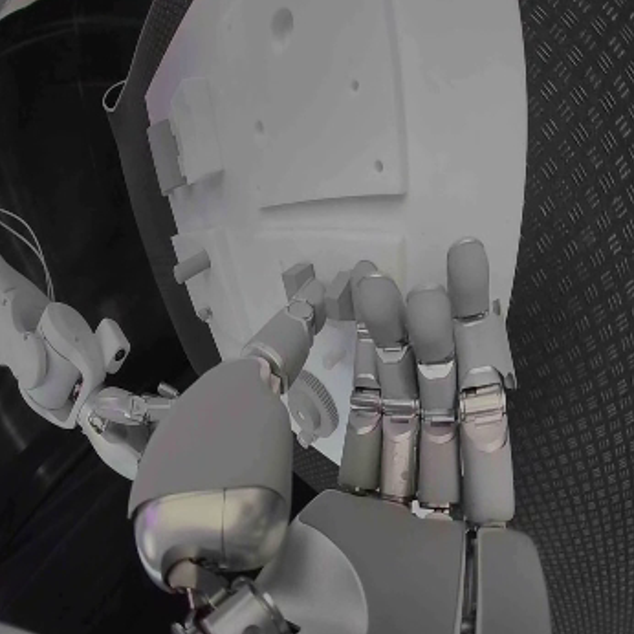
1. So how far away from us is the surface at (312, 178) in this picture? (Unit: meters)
around 0.127 meters
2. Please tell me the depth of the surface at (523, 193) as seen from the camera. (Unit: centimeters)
around 7.1 centimeters
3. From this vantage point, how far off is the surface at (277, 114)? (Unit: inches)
around 5.0 inches
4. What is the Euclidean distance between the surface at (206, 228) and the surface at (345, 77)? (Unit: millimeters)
around 204 millimeters
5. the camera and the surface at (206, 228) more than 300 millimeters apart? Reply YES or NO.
NO
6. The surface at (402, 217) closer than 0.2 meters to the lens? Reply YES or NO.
YES
